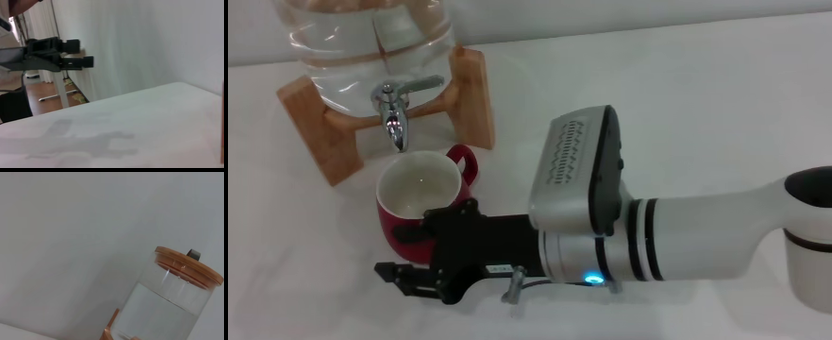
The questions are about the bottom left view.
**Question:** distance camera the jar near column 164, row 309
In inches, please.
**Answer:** 16

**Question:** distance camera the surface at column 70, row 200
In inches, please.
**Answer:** 19

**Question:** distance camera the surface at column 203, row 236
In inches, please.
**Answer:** 24

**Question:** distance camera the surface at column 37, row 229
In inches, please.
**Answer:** 19

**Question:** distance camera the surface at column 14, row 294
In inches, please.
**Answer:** 19

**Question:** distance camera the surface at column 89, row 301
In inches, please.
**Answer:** 22

